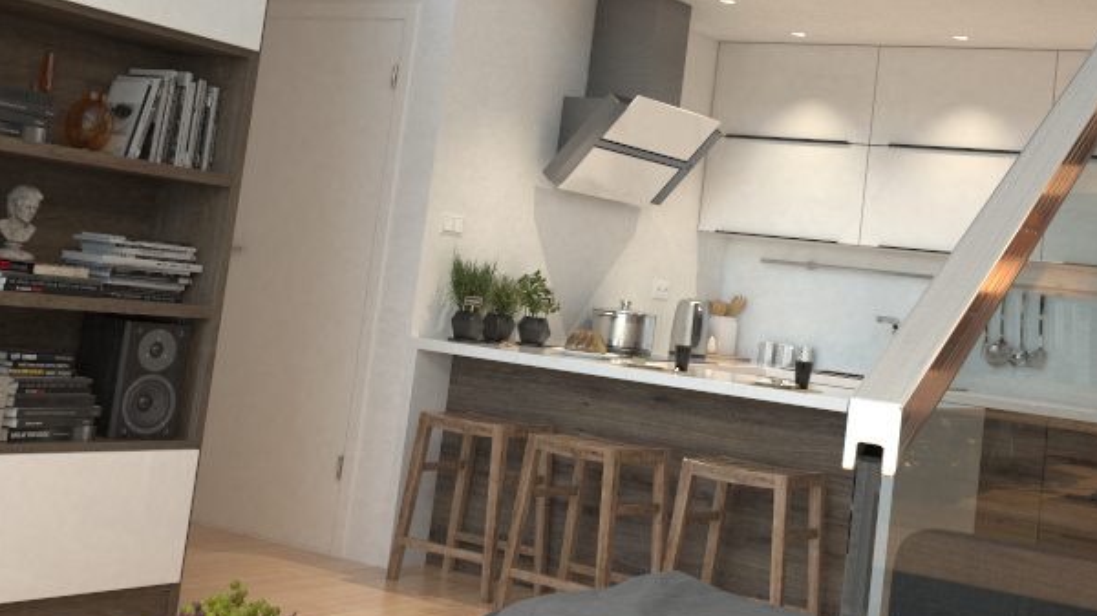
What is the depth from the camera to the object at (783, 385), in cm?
551.3
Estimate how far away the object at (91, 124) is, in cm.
455.4
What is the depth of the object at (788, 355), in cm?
789.6
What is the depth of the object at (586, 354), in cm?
615.2
